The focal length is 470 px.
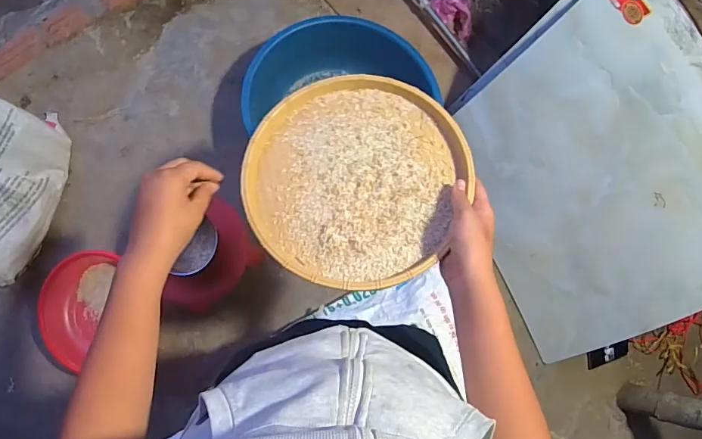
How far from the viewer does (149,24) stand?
1.000m

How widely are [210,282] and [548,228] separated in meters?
0.685

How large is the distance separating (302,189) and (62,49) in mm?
824

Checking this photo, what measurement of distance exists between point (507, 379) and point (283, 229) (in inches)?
11.63

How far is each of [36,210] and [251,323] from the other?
53.1 centimetres

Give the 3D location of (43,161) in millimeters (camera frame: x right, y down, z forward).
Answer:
(-665, -133, 854)

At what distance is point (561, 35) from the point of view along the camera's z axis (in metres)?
0.751

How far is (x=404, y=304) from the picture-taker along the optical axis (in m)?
0.884

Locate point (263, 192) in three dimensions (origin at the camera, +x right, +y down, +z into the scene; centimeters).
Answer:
(-10.3, -3.2, 54.5)

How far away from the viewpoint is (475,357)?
0.442 m

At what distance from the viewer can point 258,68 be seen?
89.1 cm

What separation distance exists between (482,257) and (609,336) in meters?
0.607

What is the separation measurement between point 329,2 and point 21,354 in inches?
45.08

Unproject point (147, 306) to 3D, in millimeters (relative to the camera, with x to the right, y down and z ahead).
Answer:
(-184, 80, 392)

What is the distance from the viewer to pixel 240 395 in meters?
0.346

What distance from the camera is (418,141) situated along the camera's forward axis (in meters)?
0.559

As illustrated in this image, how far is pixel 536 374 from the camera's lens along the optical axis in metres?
1.010

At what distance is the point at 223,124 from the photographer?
99.6 centimetres
